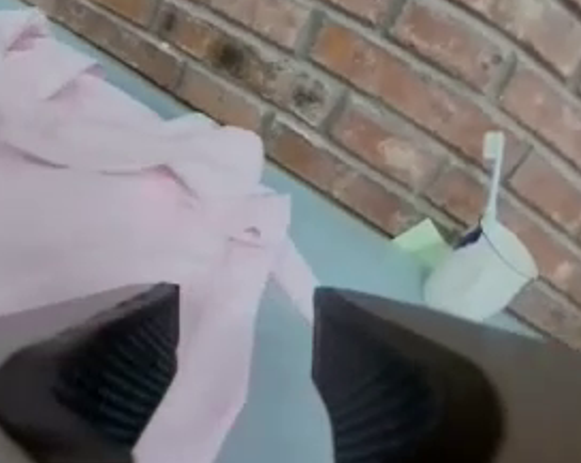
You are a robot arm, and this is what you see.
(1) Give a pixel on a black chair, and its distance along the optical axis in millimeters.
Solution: I can't find the black chair in this picture.
(2) distance from camera to the mug in millimeters? Roughly is fine.
Solution: approximately 261 millimetres
